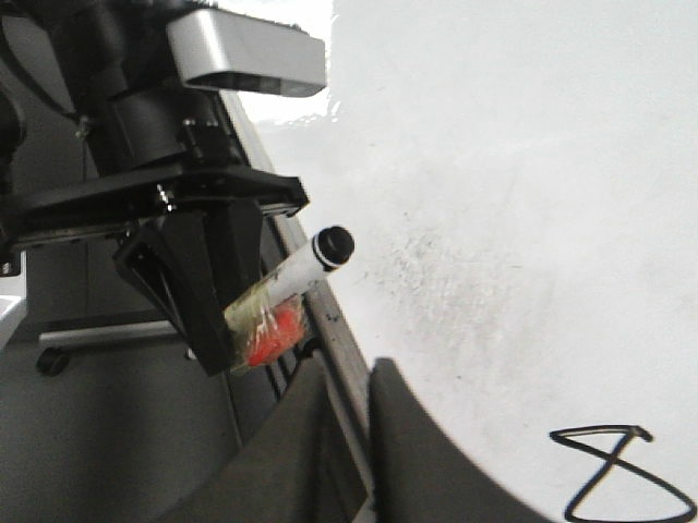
| pixel (605, 412) observed depth | 279 millimetres |
| pixel (377, 393) observed depth | 93 millimetres |
| pixel (565, 214) observed depth | 340 millimetres |
| pixel (389, 441) observed depth | 78 millimetres |
| pixel (502, 117) observed depth | 402 millimetres |
| pixel (224, 339) observed depth | 225 millimetres |
| line length pixel (502, 117) to pixel (605, 412) | 222 millimetres |
| sensor-to-pixel (666, 15) distance | 359 millimetres |
